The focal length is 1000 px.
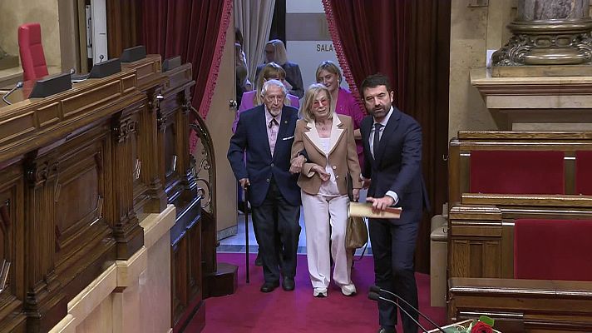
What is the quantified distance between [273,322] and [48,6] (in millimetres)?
2890

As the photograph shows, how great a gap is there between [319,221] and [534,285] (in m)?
2.78

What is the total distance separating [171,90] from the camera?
17.0 ft

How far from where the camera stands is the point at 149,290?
4.49m

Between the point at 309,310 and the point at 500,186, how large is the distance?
1.47 metres

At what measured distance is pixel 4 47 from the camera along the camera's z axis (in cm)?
721

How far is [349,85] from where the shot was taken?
23.6 feet

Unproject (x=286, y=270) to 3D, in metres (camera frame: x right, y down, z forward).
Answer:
(-0.06, 0.69, 6.62)

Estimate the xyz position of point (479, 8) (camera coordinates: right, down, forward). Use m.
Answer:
(1.23, -1.06, 6.71)

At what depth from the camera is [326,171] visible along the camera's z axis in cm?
629

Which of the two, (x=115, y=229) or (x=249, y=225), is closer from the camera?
(x=115, y=229)

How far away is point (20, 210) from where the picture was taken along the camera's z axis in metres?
3.07

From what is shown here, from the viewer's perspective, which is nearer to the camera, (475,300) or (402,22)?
(475,300)

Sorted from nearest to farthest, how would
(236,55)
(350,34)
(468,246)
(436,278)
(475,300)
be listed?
(475,300) → (468,246) → (436,278) → (350,34) → (236,55)

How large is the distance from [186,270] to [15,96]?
209 cm

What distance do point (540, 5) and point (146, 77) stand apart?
273cm

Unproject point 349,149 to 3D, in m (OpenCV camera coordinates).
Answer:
(0.34, -0.11, 6.30)

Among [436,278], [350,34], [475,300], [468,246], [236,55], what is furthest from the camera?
[236,55]

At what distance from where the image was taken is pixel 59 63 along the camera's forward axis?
7156 millimetres

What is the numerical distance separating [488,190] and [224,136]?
9.44ft

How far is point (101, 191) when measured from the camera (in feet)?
13.0

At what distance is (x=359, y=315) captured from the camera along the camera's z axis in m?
6.09
